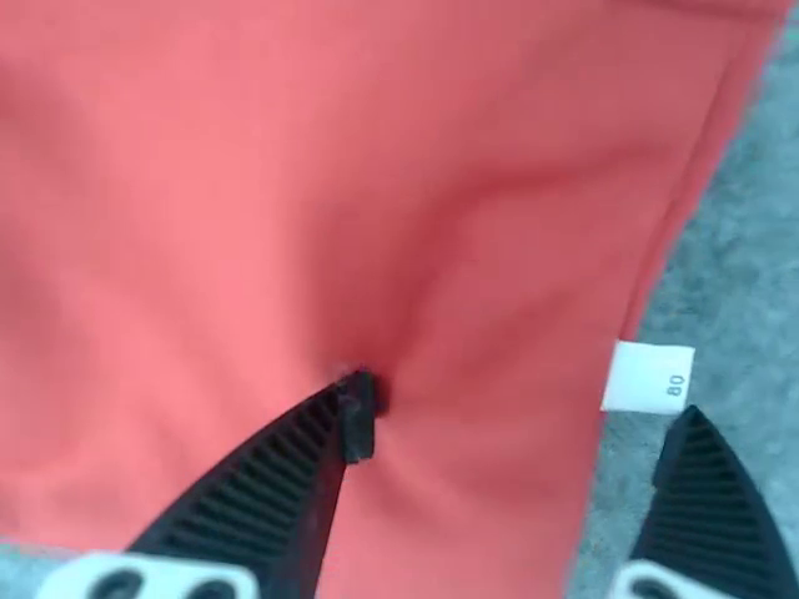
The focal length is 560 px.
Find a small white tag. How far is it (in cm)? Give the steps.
Pixel: (647, 377)
Edges: (608, 375), (689, 382)
Apparent size = √((689 - 608)² + (382 - 375)²) = 81 px
Physical size ≈ 2.0 cm
Depth = focal length × physical size / apparent size = 560 × 2.0 / 81 = 13.8 cm
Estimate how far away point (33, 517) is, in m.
0.149
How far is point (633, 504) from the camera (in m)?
0.147
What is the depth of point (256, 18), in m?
0.111
